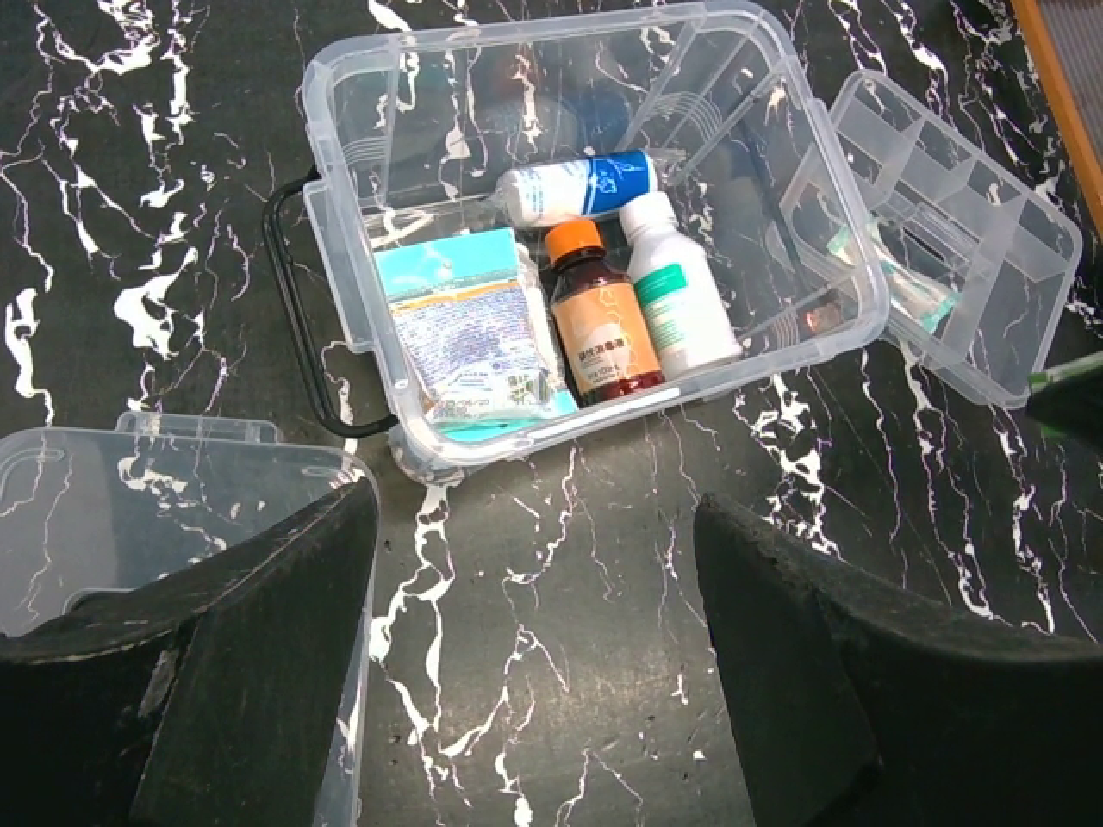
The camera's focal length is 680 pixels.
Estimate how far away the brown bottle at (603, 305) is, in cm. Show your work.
Real span ≈ 4.2 cm
Edges: (556, 320), (635, 295)
Apparent span = √((635 − 556)² + (320 − 295)²) = 83 px
Distance = focal length × real span / apparent span = 680 × 4.2 / 83 = 34.4 cm
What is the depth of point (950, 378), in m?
0.428
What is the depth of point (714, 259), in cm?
40.8
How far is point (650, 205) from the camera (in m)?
0.369
